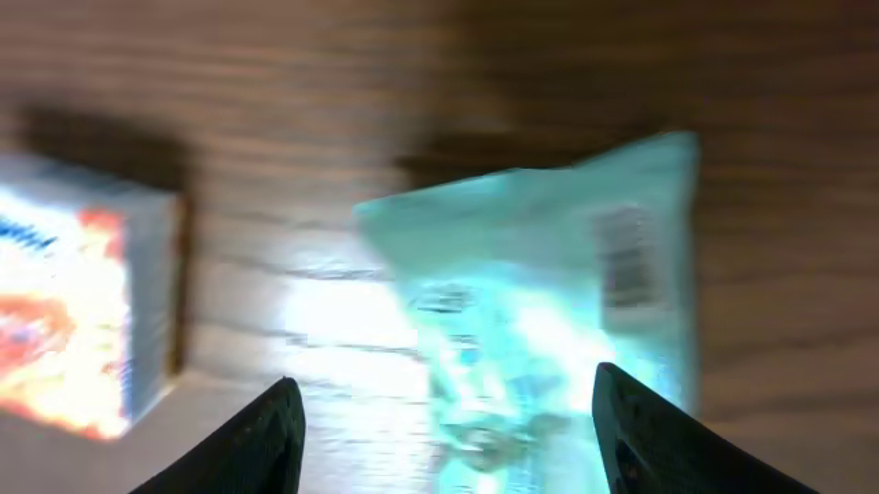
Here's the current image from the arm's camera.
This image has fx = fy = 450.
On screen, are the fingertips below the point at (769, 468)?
No.

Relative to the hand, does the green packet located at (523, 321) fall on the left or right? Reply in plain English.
Right, as far as I can tell.

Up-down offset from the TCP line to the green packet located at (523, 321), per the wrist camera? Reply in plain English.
Offset is 0.004 meters up.

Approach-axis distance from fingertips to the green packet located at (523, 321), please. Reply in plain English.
Approx. 0.026 meters.

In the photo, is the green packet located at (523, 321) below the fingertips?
No.

